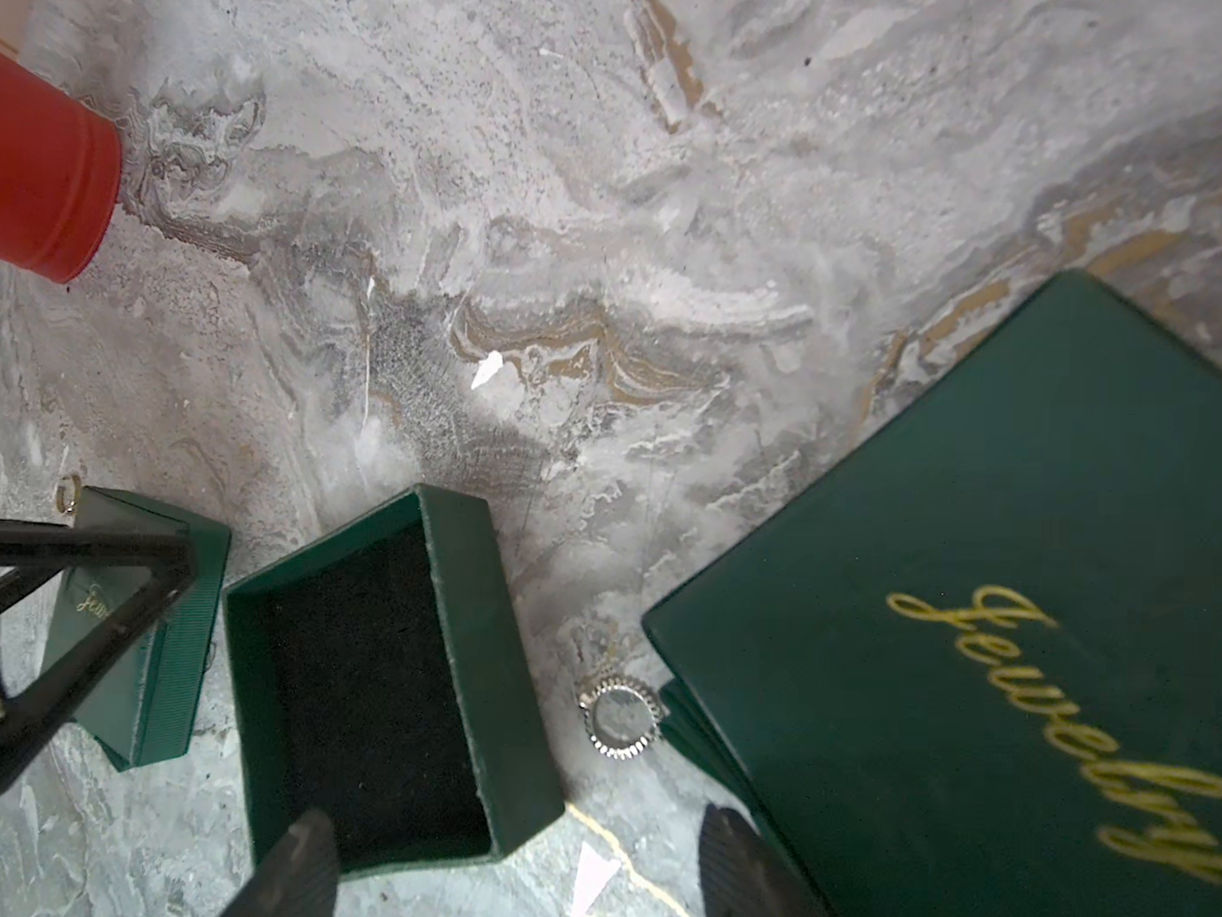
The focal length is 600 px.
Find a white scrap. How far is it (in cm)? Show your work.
Location: (592, 887)
Endpoints: (567, 914), (601, 855)
Size in the image = sqrt((601 - 567)^2 + (914 - 855)^2) = 68 px
Actual size ≈ 1.7 cm
Distance = focal length * actual size / size in the image = 600 * 1.7 / 68 = 15.0 cm
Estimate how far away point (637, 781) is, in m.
0.14
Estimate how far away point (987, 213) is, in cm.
12.3
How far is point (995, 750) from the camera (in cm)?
8.5
